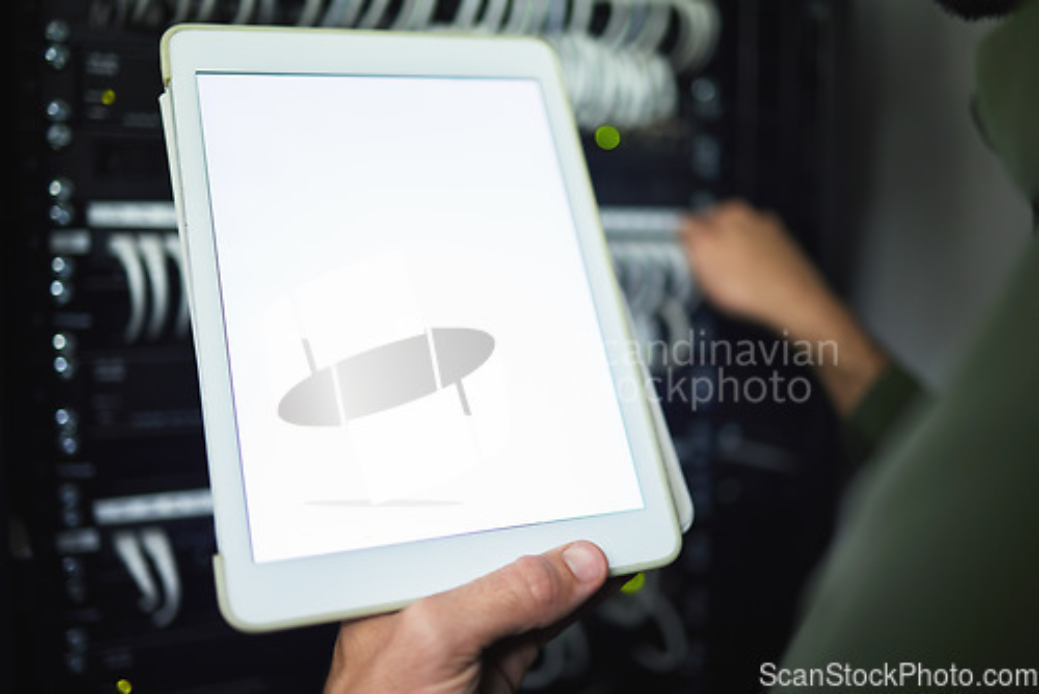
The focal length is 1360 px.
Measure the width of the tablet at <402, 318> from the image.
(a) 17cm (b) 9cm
(a)
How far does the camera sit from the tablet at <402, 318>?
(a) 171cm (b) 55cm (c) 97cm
(b)
